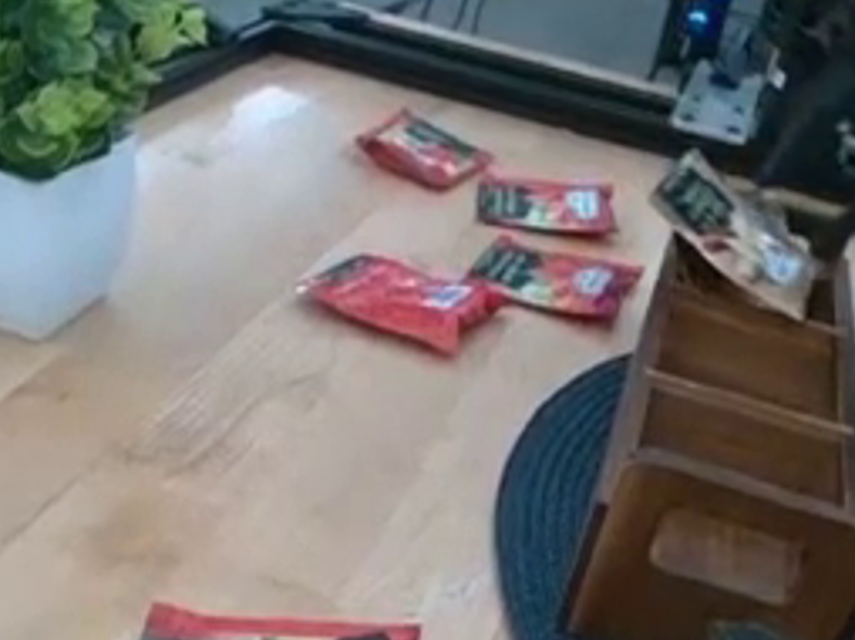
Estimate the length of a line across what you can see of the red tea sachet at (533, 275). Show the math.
Actual size ≈ 7.3 cm
Edges: (474, 263), (626, 296)
Apparent size = sqrt((626 - 474)^2 + (296 - 263)^2) = 156 px
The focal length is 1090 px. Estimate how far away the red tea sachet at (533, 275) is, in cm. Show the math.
Depth = focal length * actual size / apparent size = 1090 * 7.3 / 156 = 51.0 cm
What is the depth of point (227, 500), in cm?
35.5
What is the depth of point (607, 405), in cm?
43.9
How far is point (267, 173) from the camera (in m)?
0.578
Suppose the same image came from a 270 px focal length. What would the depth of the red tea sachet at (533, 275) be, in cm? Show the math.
Depth = focal length * actual size / apparent size = 270 * 7.3 / 156 = 12.6 cm
